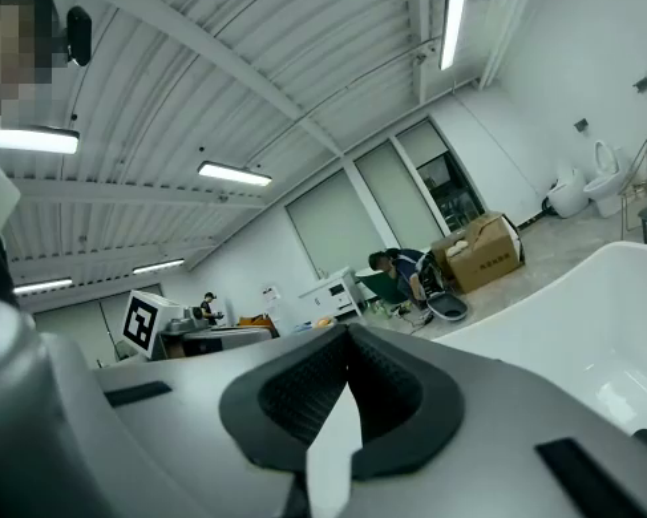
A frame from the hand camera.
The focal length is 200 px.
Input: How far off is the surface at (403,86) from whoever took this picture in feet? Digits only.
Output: 7.1
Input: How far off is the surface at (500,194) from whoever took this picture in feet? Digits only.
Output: 7.8
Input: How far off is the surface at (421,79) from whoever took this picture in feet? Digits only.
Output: 6.0
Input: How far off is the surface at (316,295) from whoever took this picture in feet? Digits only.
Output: 11.8
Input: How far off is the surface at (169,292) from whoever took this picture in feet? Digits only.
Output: 14.8
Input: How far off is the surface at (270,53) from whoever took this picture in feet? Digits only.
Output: 4.0
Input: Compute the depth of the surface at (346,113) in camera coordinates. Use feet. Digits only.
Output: 8.0
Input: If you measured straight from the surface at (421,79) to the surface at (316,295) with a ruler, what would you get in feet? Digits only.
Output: 12.3
